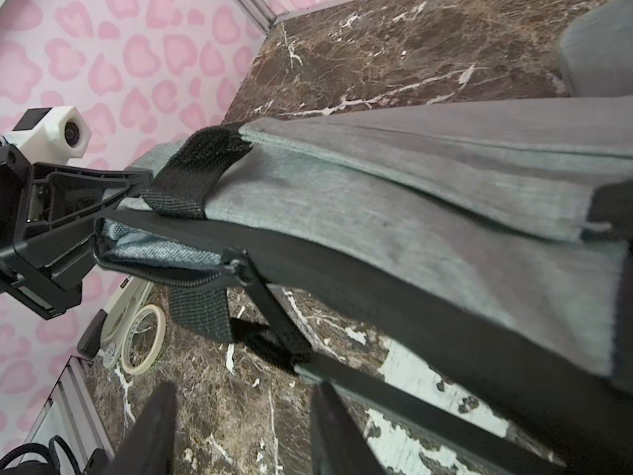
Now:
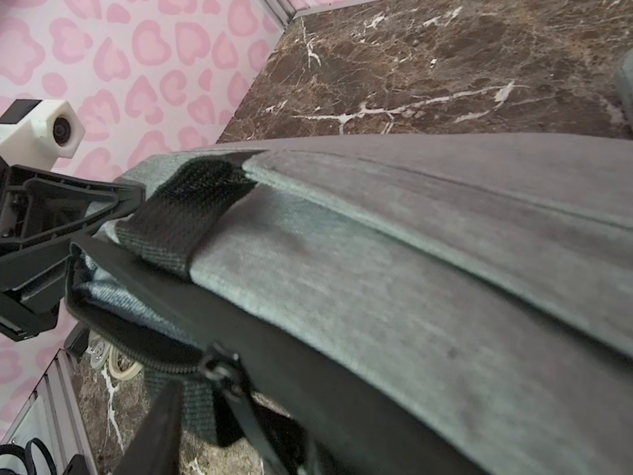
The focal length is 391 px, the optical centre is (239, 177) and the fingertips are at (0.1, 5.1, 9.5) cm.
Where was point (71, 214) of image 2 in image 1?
[88, 202]
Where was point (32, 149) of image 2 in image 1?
[48, 150]
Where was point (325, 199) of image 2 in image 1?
[302, 147]
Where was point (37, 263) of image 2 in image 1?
[66, 241]
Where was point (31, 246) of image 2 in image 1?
[60, 226]
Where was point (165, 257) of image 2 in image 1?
[184, 204]
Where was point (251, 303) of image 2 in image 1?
[253, 220]
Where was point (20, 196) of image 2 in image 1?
[44, 187]
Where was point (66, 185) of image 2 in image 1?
[83, 176]
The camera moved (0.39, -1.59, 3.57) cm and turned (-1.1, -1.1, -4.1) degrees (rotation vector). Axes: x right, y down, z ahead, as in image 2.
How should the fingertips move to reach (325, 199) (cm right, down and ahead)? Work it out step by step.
In image 1: (302, 147)
Lens distortion: small, but non-square pixels can throw off triangulation
Depth by eye ≈ 9.6 cm
Right of the camera = (x - centre x) * depth / focal length = (325 - 239) * 9.6 / 391 = 2.1 cm
Down from the camera = (y - centre y) * depth / focal length = (199 - 177) * 9.6 / 391 = 0.5 cm
Offset = (right, down, depth) - fingertips = (2.1, 0.5, 9.6) - (0.1, 5.1, 9.5) = (2.0, -4.6, 0.1) cm
Between the fingers? no
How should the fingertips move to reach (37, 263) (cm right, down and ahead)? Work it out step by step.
In image 1: (66, 241)
Lens distortion: small
Corrected for the turn = (66, 241) rotated by (1.1, 1.1, 4.1) degrees = (72, 221)
Parallax in y = 221 - 263 = -42 px
Pixels from centre = 221 - 177 = 44 px
Depth = (focal length * move down - pixels from centre * move ahead) / parallax = (391 * (-1.59) - 44 * 3.57) / (-42) = (-621.69 - 157.08) / (-42) = -778.77 / (-42) = 18.5 cm
Right of the camera ≈ -9.6 cm
Down from the camera ≈ 3.8 cm
Offset = (right, down, depth) - fingertips = (-9.6, 3.8, 18.5) - (0.1, 5.1, 9.5) = (-9.7, -1.3, 9.0) cm
Between the fingers? no
